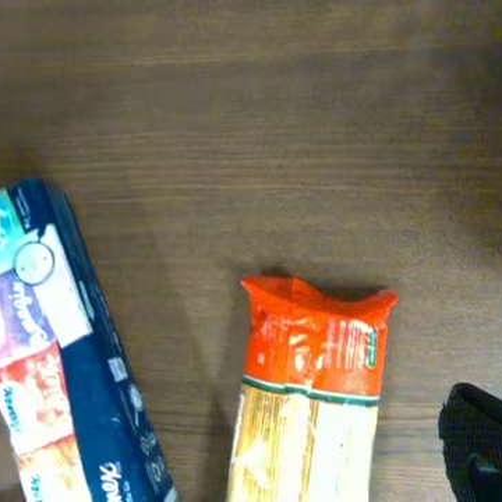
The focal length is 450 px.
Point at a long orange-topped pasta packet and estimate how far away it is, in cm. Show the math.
Location: (314, 361)
Edge pixels: (243, 388), (378, 398)
Size in the image = √((378 - 243)² + (398 - 388)²) = 135 px
True size ≈ 8.1 cm
Depth = focal length · true size / size in the image = 450 · 8.1 / 135 = 27.0 cm
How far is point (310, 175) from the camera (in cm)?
31.7
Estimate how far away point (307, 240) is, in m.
0.311
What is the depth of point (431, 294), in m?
0.294
